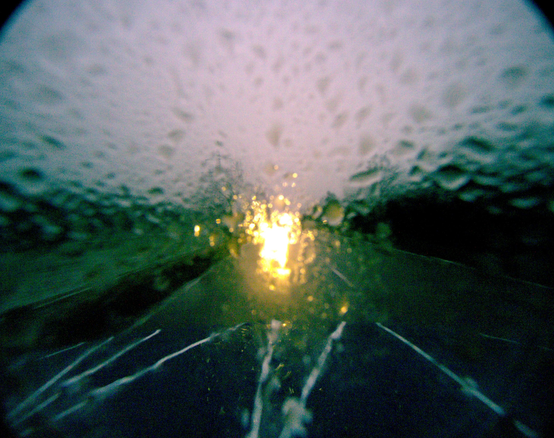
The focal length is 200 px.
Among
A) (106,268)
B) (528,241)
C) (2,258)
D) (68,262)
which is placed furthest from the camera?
(2,258)

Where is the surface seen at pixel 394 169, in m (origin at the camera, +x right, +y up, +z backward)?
(17.53, 7.34, -29.73)

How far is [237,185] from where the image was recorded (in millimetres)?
25653

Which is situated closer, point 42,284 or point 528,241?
point 528,241

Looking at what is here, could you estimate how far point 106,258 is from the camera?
86.8 feet

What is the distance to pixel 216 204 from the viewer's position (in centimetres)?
2403

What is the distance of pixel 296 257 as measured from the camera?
349 inches

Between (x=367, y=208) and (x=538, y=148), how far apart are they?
21.2m

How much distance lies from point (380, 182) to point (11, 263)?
2053 inches

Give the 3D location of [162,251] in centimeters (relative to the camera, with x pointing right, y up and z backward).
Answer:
(-1822, -525, -3138)

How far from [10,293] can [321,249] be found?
812 inches

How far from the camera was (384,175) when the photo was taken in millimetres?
32703

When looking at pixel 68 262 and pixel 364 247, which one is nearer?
pixel 364 247

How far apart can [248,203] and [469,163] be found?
48264 millimetres

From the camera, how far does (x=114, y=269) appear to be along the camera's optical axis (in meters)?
19.3

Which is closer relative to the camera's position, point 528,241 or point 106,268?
point 528,241

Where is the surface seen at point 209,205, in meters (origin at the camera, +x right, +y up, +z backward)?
(-8.00, 1.50, -23.32)

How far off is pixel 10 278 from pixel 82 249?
28.0 meters

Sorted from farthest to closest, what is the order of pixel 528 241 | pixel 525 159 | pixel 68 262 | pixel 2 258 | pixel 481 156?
pixel 2 258, pixel 68 262, pixel 481 156, pixel 525 159, pixel 528 241

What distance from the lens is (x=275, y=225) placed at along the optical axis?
82.8 feet

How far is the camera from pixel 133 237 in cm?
6824

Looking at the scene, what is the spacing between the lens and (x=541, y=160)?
8837 millimetres

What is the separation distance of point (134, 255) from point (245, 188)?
19596 millimetres
